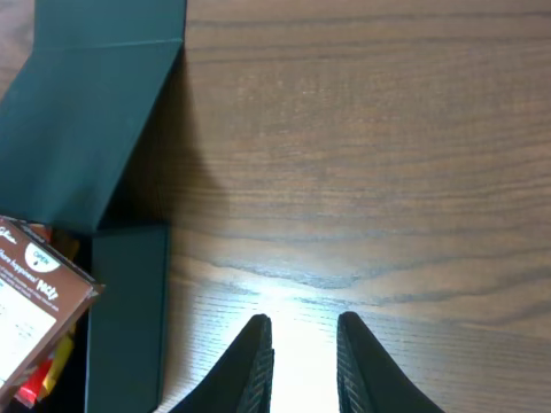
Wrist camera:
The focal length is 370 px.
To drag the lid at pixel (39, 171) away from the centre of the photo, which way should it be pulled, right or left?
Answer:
left
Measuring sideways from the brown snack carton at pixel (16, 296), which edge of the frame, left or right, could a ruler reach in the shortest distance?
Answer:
left
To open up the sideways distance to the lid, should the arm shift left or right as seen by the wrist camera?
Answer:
right
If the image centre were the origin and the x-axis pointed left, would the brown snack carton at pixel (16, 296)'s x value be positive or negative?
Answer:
positive
